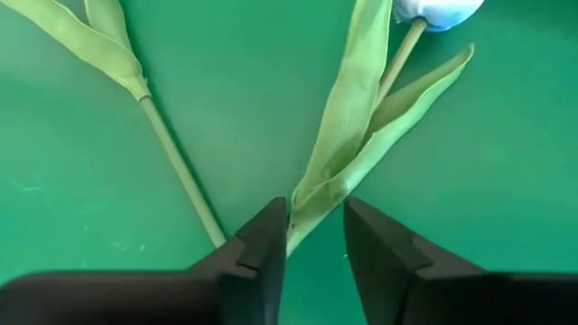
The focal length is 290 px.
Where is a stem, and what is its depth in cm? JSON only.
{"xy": [420, 23], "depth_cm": 11.0}
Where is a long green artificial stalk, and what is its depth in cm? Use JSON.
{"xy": [97, 41], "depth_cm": 13.0}
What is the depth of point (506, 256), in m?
0.109
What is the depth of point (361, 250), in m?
0.091
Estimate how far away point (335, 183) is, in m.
0.110
